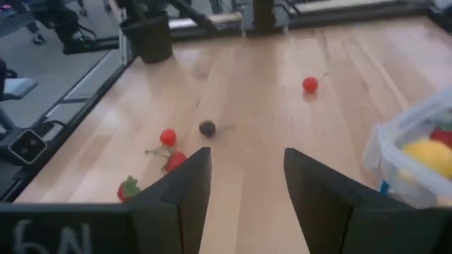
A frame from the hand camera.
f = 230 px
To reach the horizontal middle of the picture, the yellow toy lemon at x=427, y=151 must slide left.
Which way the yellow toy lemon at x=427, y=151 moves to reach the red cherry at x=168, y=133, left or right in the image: left.
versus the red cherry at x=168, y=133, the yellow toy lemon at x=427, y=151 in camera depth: closer
